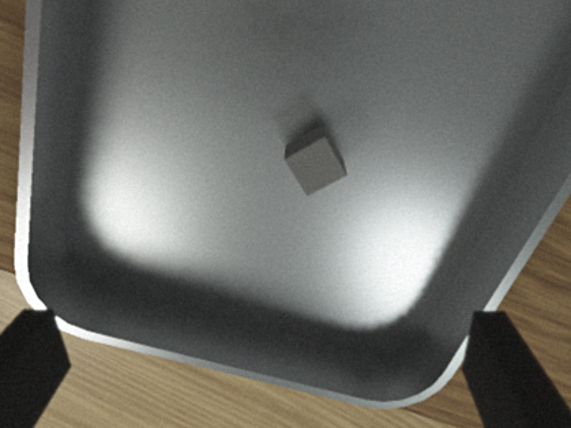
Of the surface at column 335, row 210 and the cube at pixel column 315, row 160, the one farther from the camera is the surface at column 335, row 210.
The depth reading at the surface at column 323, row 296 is 306 mm.
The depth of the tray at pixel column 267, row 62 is 243 mm.
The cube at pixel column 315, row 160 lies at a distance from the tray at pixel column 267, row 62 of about 57 mm.
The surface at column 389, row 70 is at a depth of 242 mm.
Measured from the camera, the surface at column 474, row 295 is 268 mm away.
